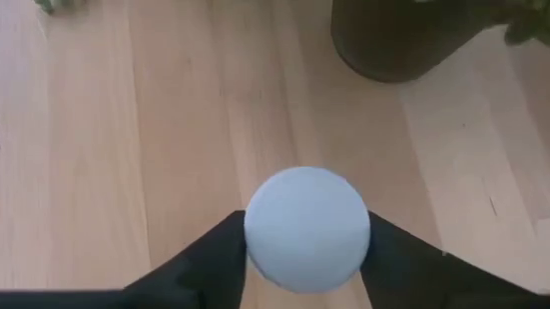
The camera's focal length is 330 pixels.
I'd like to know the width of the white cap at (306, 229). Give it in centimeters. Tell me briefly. For the white cap at (306, 229), the width is 3.5 cm.
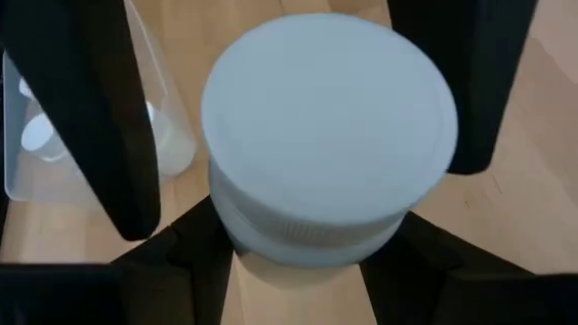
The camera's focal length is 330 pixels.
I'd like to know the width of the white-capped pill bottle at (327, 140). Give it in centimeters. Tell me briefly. For the white-capped pill bottle at (327, 140), the width is 3.5 cm.
